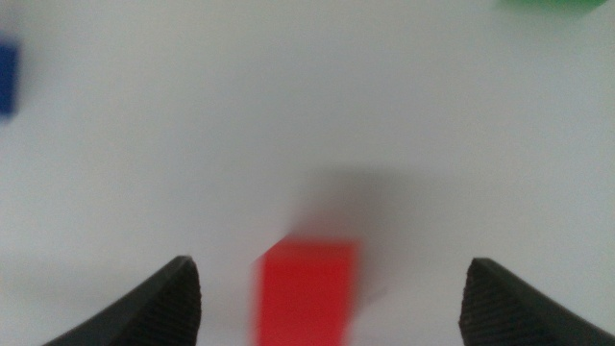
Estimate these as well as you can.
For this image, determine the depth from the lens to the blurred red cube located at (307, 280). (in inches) 9.5 in, roughly.
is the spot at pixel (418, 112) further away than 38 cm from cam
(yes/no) no
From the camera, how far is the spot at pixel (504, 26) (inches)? The spot at pixel (504, 26) sits about 10.4 in away.
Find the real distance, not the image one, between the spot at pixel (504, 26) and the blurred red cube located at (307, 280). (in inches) Close to 7.5 in.
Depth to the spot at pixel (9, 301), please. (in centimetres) Depth: 31.9 cm.
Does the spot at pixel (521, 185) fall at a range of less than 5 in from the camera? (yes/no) no
